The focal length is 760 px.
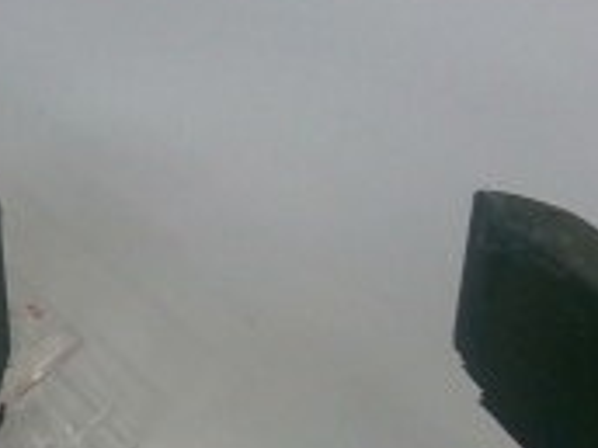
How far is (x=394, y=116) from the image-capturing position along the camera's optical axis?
0.33m

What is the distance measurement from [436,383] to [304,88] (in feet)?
0.50

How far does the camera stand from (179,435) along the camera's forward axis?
0.780 ft

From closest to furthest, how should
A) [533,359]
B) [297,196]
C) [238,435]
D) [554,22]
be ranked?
[533,359] < [238,435] < [297,196] < [554,22]

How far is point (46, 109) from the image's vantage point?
0.34 m

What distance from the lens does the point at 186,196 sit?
30.5cm

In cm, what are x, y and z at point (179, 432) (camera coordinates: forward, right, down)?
(23.9, -3.9, 6.7)

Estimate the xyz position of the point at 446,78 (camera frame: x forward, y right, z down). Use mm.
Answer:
(346, 62, -63)

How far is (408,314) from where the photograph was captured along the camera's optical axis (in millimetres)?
267

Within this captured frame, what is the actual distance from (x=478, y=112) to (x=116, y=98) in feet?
0.52

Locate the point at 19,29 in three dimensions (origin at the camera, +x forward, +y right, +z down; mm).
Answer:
(382, -147, -102)

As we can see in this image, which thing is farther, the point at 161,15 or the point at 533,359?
the point at 161,15

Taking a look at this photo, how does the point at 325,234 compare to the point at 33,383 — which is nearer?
the point at 33,383

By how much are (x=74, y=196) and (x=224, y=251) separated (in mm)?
71

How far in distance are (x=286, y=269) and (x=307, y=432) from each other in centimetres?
6.4

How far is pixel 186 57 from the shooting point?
0.36 meters

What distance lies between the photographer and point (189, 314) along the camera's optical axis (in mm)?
268

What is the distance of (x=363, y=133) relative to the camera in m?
0.33

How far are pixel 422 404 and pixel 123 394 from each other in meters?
0.10

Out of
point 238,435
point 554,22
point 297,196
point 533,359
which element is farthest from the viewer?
point 554,22

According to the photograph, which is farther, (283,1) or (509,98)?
(283,1)

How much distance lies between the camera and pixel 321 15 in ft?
1.24

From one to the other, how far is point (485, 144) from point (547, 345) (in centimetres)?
24.6
